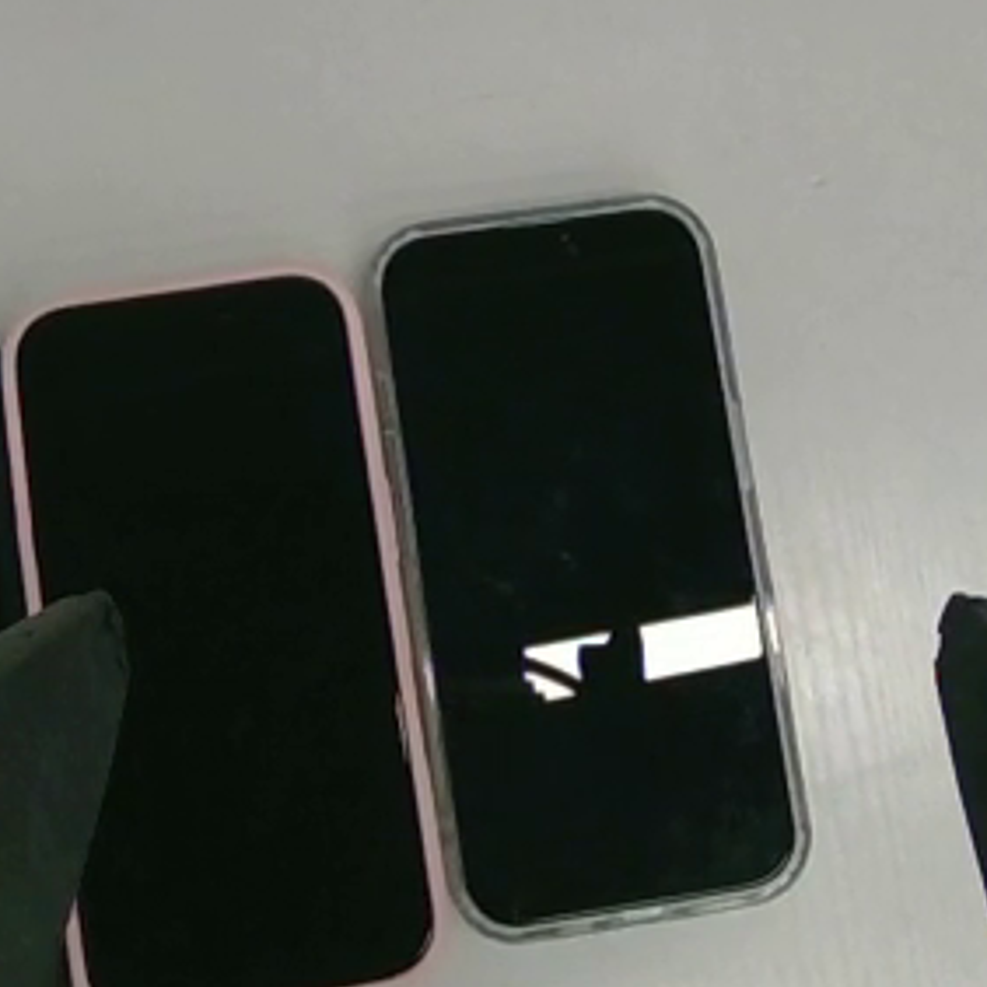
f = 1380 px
Quick check: width of the dark phone located at (617, 771), in metres?
Answer:
0.070 metres
The dark phone located at (617, 771) length, in metres?
Answer:
0.149 metres
Compute the depth of the dark phone located at (617, 771) in camera coordinates. Report lengths in metres.
Answer:
0.284 metres
Tell me how far into the scene the pink case sits, measured from the camera. Report lengths in metres.
Answer:
0.292 metres
